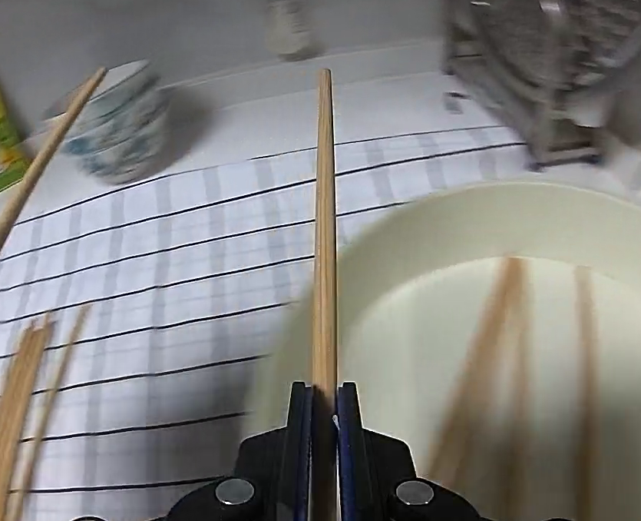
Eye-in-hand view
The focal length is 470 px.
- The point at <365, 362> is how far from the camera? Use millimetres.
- 260 mm.
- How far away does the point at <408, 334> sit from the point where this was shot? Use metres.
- 0.269 m.
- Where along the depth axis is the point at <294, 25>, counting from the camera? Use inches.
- 18.7 in.
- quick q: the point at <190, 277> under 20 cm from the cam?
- No.
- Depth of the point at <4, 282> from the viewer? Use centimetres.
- 37.8 cm.
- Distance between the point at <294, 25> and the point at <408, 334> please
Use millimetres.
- 373 mm.
